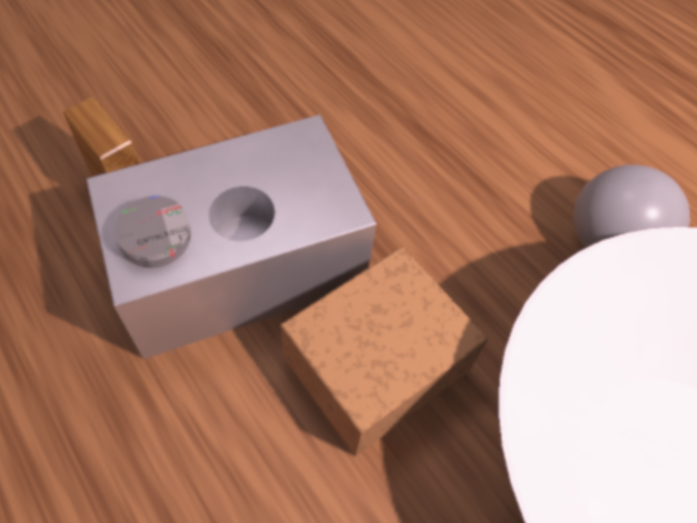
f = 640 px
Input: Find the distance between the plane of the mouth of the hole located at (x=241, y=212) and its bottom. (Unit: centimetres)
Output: 2.7 centimetres
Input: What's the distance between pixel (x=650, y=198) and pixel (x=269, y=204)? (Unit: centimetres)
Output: 19.4 centimetres
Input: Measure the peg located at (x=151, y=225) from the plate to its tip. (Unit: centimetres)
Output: 1.0 centimetres
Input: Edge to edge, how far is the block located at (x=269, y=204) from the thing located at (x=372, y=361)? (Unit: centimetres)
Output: 0.8 centimetres
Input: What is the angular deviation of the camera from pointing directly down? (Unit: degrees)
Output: 30 deg
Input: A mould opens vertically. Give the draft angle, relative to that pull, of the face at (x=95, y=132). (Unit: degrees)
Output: 90 deg
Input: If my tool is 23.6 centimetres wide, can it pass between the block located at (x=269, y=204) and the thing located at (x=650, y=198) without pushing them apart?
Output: No
